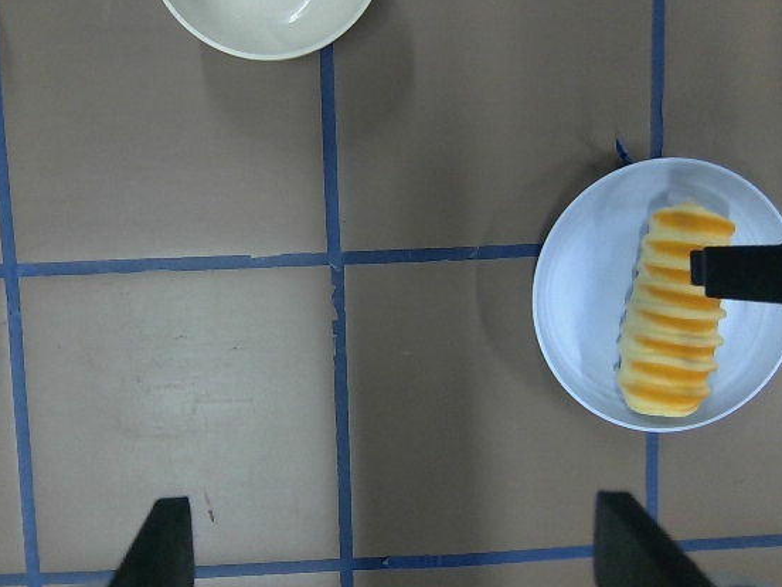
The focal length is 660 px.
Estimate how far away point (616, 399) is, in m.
0.492
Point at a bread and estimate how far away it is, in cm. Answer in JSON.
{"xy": [669, 329], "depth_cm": 45.6}
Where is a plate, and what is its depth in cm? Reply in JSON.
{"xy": [587, 258], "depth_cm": 49.3}
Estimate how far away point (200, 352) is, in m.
0.493
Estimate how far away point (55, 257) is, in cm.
48.3
